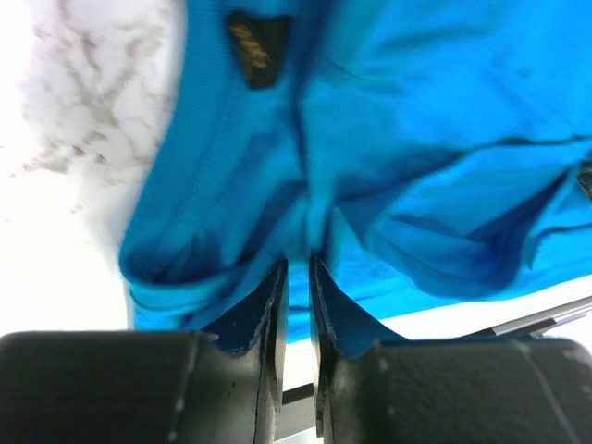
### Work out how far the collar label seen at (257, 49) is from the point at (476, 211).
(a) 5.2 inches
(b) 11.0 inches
a

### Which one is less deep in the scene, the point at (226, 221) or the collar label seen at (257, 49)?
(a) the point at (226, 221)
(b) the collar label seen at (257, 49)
b

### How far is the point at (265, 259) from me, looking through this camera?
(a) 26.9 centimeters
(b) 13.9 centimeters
b

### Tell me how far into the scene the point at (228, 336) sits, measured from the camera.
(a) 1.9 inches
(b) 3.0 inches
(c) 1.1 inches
b

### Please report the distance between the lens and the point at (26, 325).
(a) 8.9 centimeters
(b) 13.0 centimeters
b

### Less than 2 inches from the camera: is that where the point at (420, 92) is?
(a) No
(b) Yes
a

